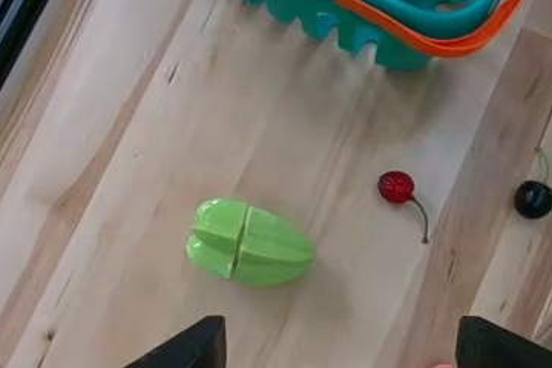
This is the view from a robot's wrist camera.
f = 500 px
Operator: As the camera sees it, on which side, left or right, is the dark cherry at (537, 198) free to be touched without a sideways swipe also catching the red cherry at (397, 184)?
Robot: right
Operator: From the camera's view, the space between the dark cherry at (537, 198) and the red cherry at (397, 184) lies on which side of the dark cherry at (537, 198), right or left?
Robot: left
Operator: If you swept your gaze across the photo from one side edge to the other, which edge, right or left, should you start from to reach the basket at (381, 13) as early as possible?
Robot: right
